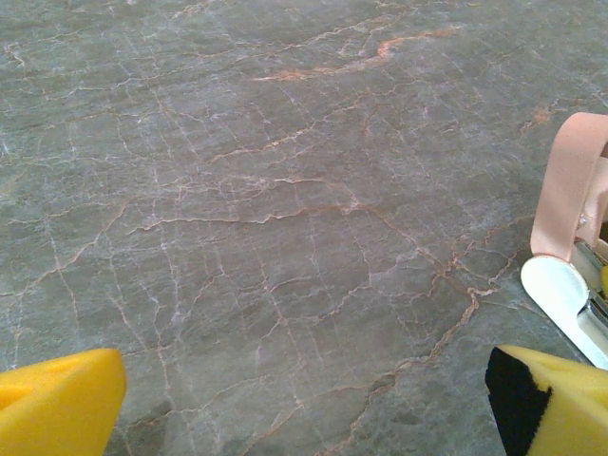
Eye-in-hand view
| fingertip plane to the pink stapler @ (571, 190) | 6 cm |
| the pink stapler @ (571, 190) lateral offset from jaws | 10 cm right |
